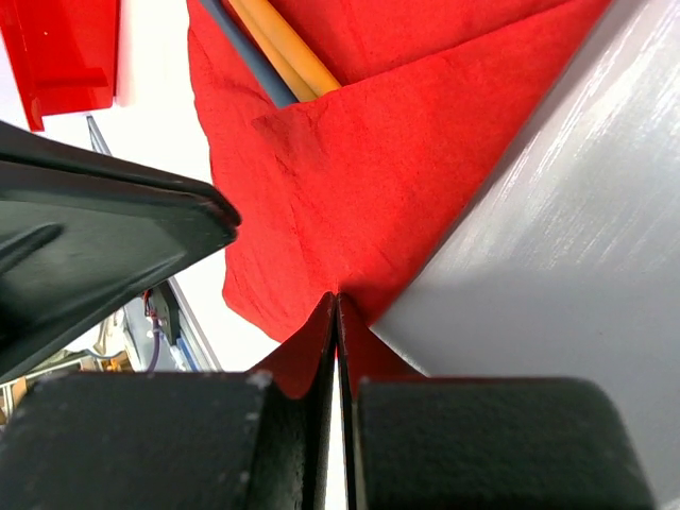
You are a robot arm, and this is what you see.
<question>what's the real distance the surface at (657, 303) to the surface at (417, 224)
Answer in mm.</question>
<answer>55 millimeters</answer>
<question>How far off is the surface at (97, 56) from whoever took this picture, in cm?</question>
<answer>34.7 centimeters</answer>
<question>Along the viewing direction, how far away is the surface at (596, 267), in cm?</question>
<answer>7.9 centimeters</answer>
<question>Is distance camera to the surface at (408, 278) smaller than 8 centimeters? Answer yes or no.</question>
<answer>No</answer>
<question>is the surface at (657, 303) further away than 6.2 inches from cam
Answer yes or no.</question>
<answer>No</answer>
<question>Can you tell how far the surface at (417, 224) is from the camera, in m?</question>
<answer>0.112 meters</answer>
